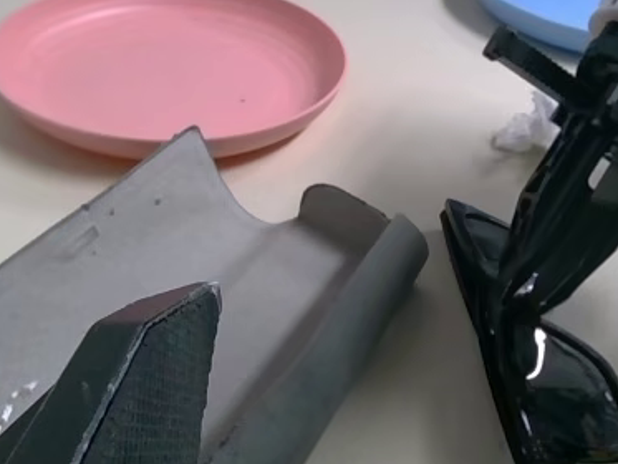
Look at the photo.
Compared with pixel (540,211), is pixel (305,443) closer to the camera? Return a boolean.
True
how far away is pixel (9,297) from the camera in this shot
About 8.8 inches.
Tell which is farther away: pixel (52,320) or pixel (249,60).
Pixel (249,60).
